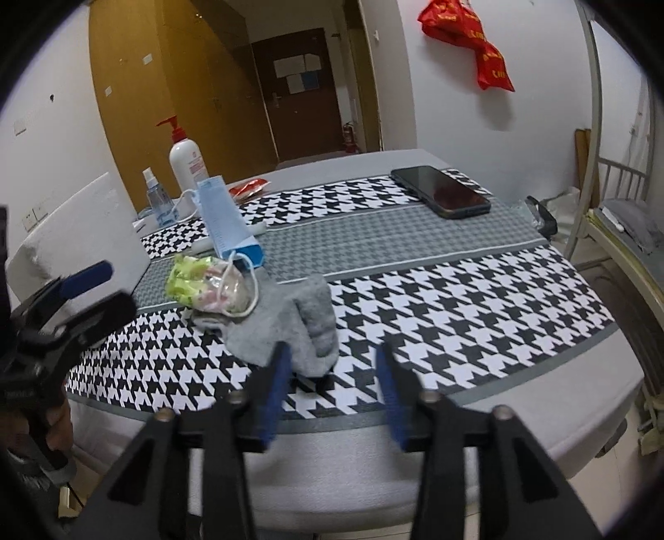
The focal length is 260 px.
distance from camera to the folded blue face mask seen at [224, 224] (meters) ... 0.266
line length the green tissue pack seen at [195, 283] to the point at [237, 438] (meters) ... 0.155
camera distance difference the phone seen at [442, 191] vs the houndstooth cloth seen at [457, 299] (meters) ... 0.114
more distant of the white pump bottle seen at [189, 160] / the small spray bottle seen at [157, 202] ... small spray bottle
depth at the grey sock seen at [291, 328] (meters) ... 0.139
the point at [402, 258] z distance from camera (meters) ... 0.225
direct distance the phone seen at [442, 191]–the white pump bottle seen at [189, 160] (meters) ... 0.398
depth to the point at [518, 242] (meters) ... 0.213
